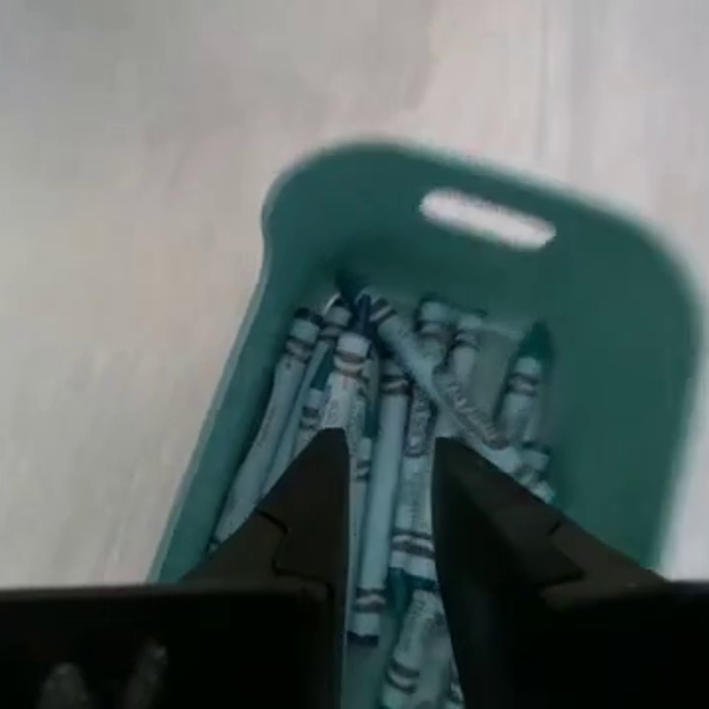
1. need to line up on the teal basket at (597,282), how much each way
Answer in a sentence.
Depth aside, aligning with the teal basket at (597,282) needs a move of 6 cm right and 2 cm up.
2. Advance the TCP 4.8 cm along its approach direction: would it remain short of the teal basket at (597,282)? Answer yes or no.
Yes
